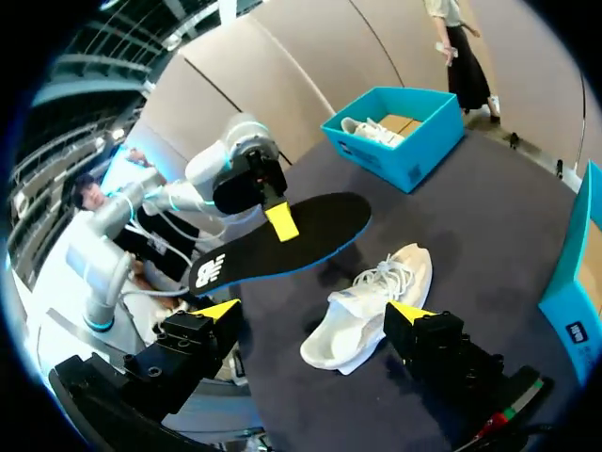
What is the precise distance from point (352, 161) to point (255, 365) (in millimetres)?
710

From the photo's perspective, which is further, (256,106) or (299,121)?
(299,121)

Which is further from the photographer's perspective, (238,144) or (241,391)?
(241,391)

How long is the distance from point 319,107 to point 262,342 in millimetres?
1844

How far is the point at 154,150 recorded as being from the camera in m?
1.320

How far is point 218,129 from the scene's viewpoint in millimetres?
1295

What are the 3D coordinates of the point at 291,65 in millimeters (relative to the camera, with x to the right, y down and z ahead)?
(-200, -1459, 1275)

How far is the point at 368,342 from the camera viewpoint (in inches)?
10.19

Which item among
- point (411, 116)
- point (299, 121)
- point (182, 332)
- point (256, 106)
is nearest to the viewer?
point (182, 332)

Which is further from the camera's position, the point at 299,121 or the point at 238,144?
the point at 299,121

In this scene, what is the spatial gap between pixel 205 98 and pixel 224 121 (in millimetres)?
258

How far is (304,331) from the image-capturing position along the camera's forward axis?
1.374 feet

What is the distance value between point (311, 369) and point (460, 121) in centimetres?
74.6

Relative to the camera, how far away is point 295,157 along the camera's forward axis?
5.409ft

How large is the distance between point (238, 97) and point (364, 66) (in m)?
1.175

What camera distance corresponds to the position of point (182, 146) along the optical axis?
136.7cm

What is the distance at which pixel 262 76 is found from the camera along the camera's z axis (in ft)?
3.877

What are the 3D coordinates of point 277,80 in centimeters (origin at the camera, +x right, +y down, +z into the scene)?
(-30.4, -124.5, 126.1)

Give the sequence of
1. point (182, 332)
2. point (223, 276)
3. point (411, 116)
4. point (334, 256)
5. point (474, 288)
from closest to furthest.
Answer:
point (182, 332) < point (223, 276) < point (474, 288) < point (334, 256) < point (411, 116)

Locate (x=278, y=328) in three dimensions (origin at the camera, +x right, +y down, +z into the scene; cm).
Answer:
(-9.0, 24.8, 46.2)

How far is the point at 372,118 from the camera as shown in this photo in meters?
0.673

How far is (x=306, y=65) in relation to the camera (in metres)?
1.332

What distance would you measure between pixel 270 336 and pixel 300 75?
1.896 m
